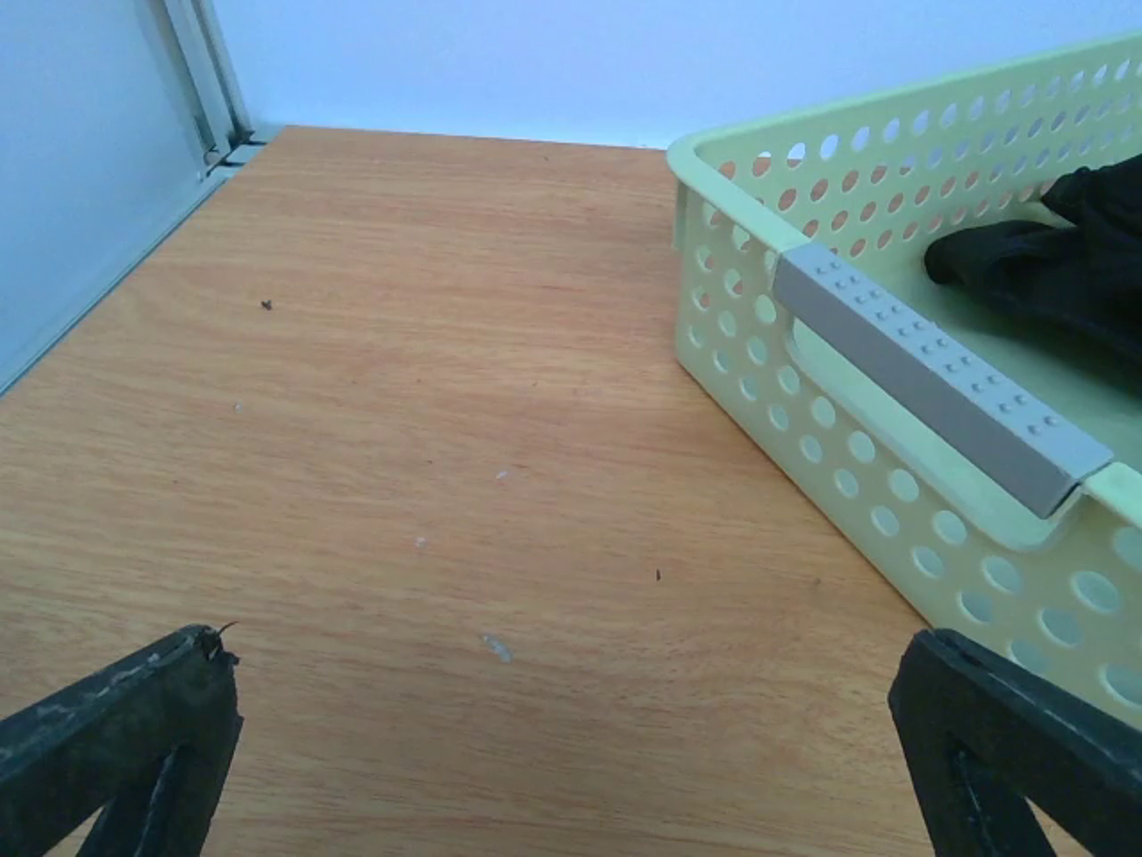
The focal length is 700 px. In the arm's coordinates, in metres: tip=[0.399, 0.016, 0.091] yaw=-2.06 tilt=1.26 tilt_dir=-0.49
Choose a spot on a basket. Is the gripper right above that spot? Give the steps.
Basket: pixel (969, 450)
Where the gripper would land: (564, 851)
Gap right in the picture: about 0.081 m
Gap up in the picture: about 0.053 m
Picture right, in the arm's axes = (cos(yaw), sin(yaw)) = (cos(-2.06), sin(-2.06)) = (-0.470, -0.883)
Picture up, in the arm's axes = (-sin(yaw), cos(yaw)) = (0.883, -0.470)
Move = gap right * picture right + gap up * picture up = 0.081 * (-0.470, -0.883) + 0.053 * (0.883, -0.470) = (0.009, -0.096) m
New position = tip + move = (0.399, 0.016) + (0.009, -0.096) = (0.408, -0.080) m
Distance to move = sqrt(0.009^2 + (-0.096)^2) = 0.096 m
Lined up (within 0.02 m)? 0.096 >= 0.02, so no
